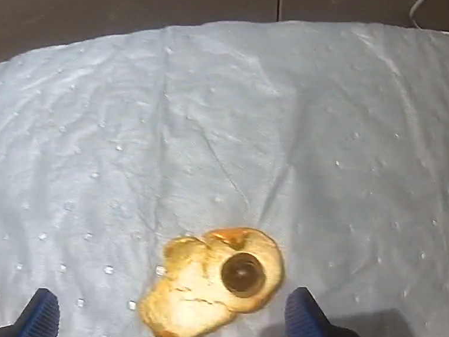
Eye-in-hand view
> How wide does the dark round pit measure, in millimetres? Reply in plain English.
I'd estimate 23 mm.
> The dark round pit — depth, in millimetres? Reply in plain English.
Close to 194 mm.
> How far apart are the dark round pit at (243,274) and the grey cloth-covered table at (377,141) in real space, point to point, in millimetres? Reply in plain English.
Roughly 138 mm in a straight line.
